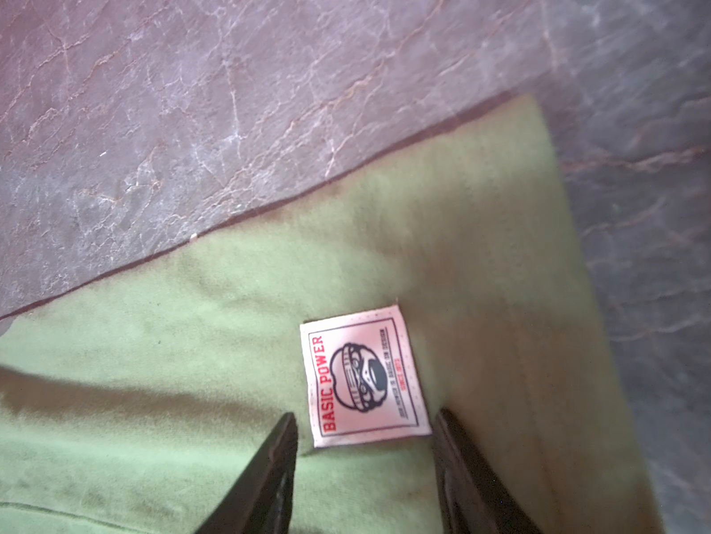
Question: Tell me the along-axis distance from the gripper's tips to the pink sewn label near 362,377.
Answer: 0.016m

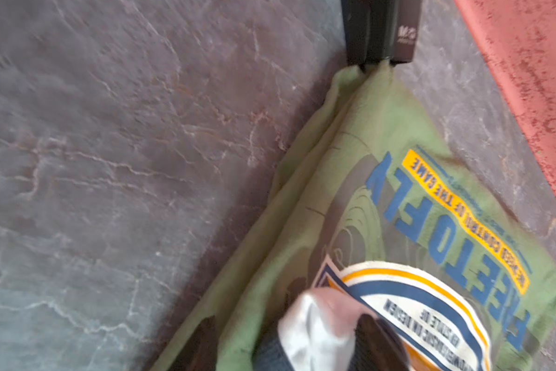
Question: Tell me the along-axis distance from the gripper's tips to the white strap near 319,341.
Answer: 0.011m

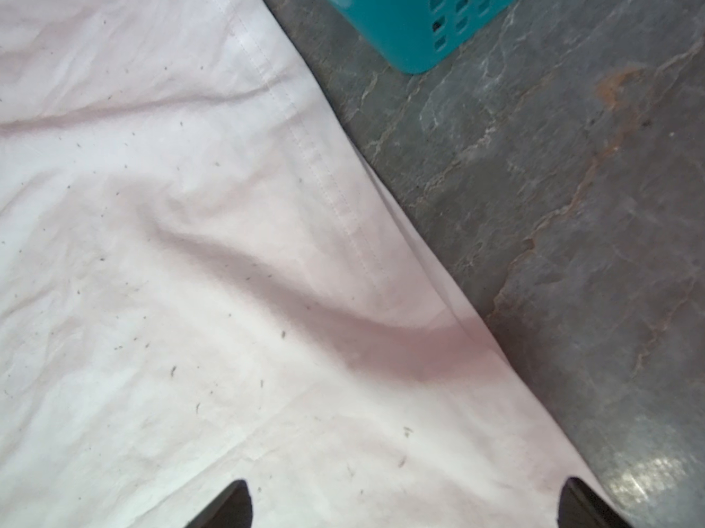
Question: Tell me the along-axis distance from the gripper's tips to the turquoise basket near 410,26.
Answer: 0.100m

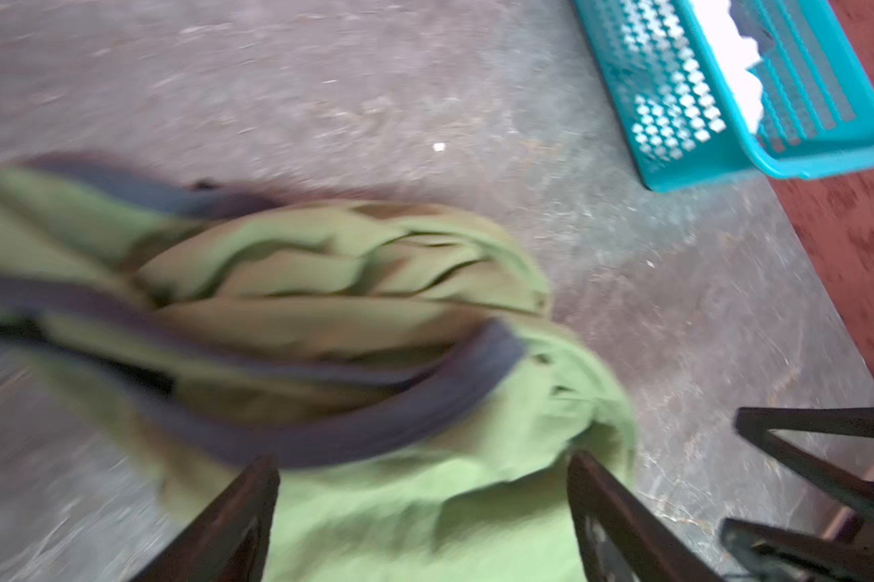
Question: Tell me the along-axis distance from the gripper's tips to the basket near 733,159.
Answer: 0.231m

